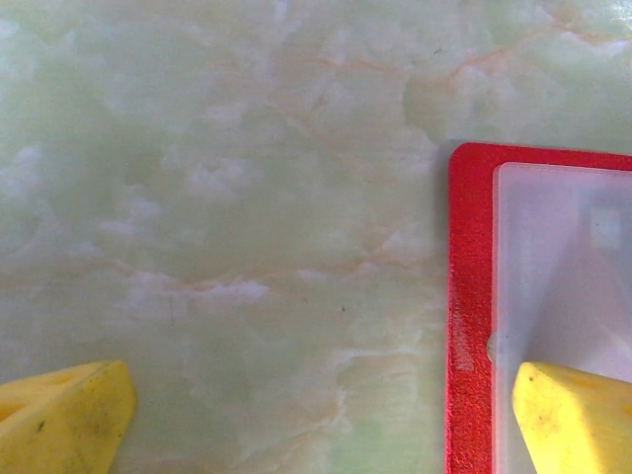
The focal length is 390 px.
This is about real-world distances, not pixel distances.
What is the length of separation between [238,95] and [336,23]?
3.7 centimetres

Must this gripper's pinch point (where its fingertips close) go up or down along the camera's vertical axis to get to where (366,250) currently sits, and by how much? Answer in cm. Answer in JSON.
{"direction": "up", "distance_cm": 2.6}

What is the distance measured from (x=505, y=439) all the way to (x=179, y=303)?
91mm

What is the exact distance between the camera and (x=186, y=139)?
0.11 meters

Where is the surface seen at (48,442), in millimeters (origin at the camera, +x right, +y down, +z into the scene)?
(-49, 37, 70)

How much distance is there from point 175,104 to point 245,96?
0.02 meters

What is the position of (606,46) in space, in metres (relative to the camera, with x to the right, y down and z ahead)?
(0.091, -0.059, 0.120)

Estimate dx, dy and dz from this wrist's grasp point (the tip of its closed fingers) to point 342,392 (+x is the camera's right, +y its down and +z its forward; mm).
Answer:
(6, 10, 3)

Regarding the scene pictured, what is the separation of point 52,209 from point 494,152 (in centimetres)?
12.0

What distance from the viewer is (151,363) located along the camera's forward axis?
9.6 cm

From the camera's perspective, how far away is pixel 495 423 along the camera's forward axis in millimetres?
99

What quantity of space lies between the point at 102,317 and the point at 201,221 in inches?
1.35

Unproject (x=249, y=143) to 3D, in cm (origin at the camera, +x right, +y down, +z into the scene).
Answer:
(-1.8, -2.6, 10.7)

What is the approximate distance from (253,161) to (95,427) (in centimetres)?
7.3

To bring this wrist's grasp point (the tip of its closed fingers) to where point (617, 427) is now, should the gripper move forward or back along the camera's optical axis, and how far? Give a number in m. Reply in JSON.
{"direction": "back", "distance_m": 0.032}

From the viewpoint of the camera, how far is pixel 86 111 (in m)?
0.10

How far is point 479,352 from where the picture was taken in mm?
101

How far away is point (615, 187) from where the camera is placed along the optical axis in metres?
0.11

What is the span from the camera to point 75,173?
0.10 meters

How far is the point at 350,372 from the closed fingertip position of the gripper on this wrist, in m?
0.01

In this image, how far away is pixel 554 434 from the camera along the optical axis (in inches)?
3.14

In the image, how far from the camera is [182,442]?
0.09 meters
